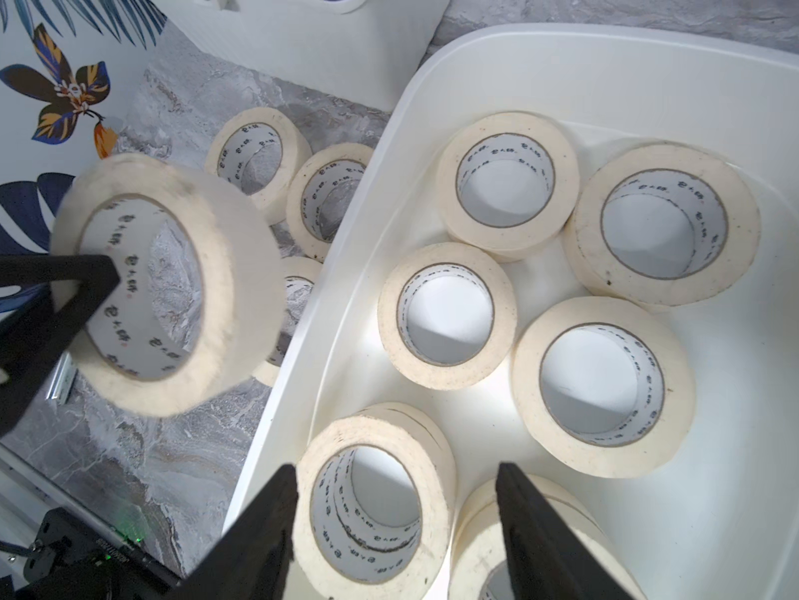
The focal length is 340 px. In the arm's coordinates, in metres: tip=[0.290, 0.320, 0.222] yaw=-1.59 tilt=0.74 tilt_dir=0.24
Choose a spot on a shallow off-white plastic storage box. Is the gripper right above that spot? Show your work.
Shallow off-white plastic storage box: at (763, 515)
Where the gripper would land: (456, 418)
Error right in the picture ≈ 0.198 m
Error up in the picture ≈ -0.048 m
Picture right, in the arm's axes = (cos(yaw), sin(yaw)) = (cos(-1.59), sin(-1.59)) = (-0.019, -1.000)
Picture up, in the arm's axes = (-sin(yaw), cos(yaw)) = (1.000, -0.019)
Move = error right × picture right + error up × picture up = 0.198 × (-0.019, -1.000) + (-0.048) × (1.000, -0.019) = (-0.052, -0.197) m
New position = tip + move = (0.290, 0.320) + (-0.052, -0.197) = (0.238, 0.123) m
Distance to move = √((-0.052)² + (-0.197)²) = 0.204 m
Lined up (within 0.02 m)? 0.204 ≥ 0.02, so no
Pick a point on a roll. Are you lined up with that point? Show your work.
Roll: at (121, 201)
Where the gripper would land: (456, 418)
Error right in the picture ≈ -0.152 m
Error up in the picture ≈ 0.109 m
Picture right, in the arm's axes = (cos(yaw), sin(yaw)) = (cos(-1.59), sin(-1.59)) = (-0.019, -1.000)
Picture up, in the arm's axes = (-sin(yaw), cos(yaw)) = (1.000, -0.019)
Move = error right × picture right + error up × picture up = -0.152 × (-0.019, -1.000) + 0.109 × (1.000, -0.019) = (0.112, 0.150) m
New position = tip + move = (0.290, 0.320) + (0.112, 0.150) = (0.402, 0.470) m
Distance to move = √(0.112² + 0.150²) = 0.187 m
Lined up (within 0.02 m)? 0.187 ≥ 0.02, so no
